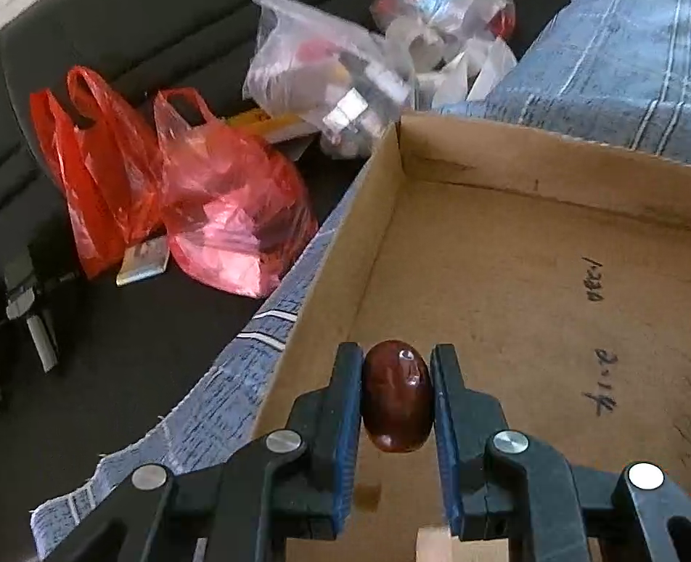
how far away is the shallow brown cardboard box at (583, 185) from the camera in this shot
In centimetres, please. 18.6 centimetres, roughly.
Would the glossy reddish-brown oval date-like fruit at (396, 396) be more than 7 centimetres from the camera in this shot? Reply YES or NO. YES
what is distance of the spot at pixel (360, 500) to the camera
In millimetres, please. That's 143 millimetres.
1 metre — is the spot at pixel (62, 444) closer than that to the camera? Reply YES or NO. YES
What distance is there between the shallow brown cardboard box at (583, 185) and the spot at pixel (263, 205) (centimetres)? Just about 44.9 centimetres.
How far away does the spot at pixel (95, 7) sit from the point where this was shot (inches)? Close to 24.8 inches.
